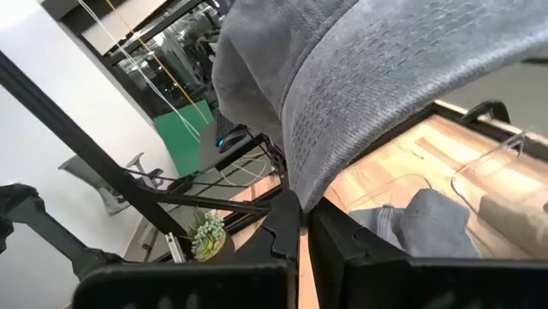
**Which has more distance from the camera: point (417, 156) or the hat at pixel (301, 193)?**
It would be point (417, 156).

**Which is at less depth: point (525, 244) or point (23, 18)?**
Point (525, 244) is nearer the lens.

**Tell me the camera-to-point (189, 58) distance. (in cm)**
Approximately 342.6 cm.

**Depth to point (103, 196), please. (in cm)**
Its depth is about 274.1 cm.

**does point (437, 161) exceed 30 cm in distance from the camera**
Yes

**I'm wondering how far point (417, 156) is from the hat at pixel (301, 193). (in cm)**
~59.2 cm

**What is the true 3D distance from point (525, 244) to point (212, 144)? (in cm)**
It's about 110.8 cm.

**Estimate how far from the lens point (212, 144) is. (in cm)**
Maybe 124.7 cm.

